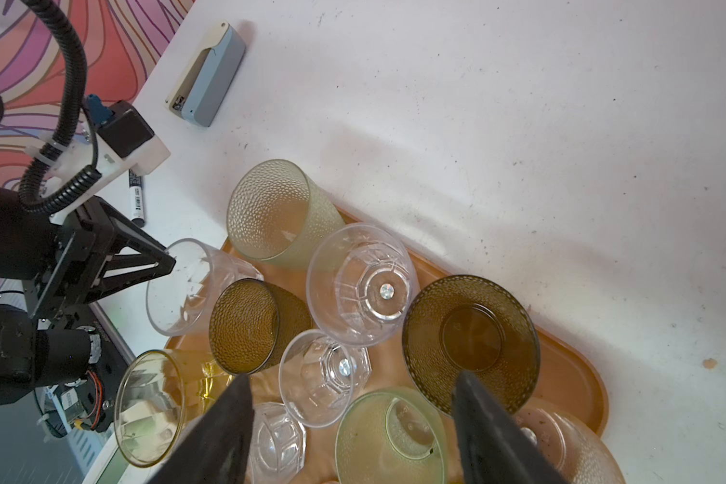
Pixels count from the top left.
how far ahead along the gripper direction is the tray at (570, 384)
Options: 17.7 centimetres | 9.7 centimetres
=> 9.7 centimetres
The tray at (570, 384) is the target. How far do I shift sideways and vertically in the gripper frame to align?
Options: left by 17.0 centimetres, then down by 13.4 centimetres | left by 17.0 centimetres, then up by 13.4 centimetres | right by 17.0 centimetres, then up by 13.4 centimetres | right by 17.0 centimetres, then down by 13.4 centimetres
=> right by 17.0 centimetres, then down by 13.4 centimetres
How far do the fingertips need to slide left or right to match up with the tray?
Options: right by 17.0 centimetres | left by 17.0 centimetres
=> right by 17.0 centimetres
